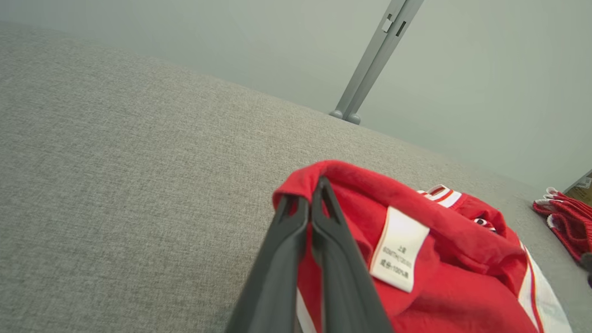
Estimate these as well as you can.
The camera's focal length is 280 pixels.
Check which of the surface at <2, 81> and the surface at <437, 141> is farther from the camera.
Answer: The surface at <437, 141>
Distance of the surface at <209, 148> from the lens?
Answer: ~23.5 centimetres
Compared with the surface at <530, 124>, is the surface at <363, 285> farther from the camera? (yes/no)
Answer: No
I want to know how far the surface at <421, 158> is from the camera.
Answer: ~40.0 centimetres
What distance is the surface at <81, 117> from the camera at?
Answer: ~21.0 centimetres
